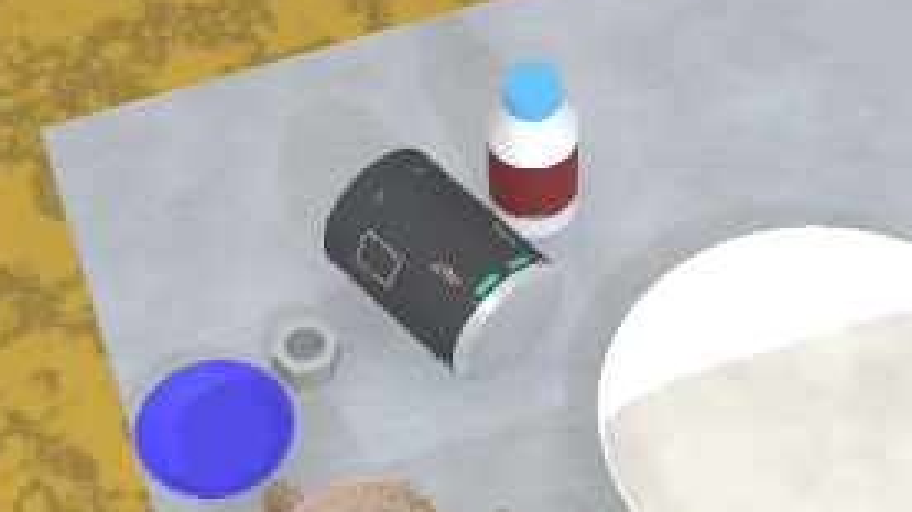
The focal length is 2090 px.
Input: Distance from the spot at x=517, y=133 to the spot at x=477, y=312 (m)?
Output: 0.105
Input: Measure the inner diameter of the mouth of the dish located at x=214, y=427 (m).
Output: 0.076
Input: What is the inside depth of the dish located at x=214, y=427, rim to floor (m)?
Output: 0.012
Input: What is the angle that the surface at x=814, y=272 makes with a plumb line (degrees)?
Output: 61
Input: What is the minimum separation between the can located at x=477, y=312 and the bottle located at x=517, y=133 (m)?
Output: 0.019
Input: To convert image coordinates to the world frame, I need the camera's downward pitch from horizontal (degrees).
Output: 54
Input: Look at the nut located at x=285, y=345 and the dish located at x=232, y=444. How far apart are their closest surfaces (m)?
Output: 0.008
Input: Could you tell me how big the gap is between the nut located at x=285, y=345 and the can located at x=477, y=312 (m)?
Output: 0.026
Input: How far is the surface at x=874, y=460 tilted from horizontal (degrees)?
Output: 0
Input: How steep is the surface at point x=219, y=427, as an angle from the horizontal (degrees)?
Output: 0
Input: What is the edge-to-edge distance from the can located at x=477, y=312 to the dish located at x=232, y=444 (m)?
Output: 0.065
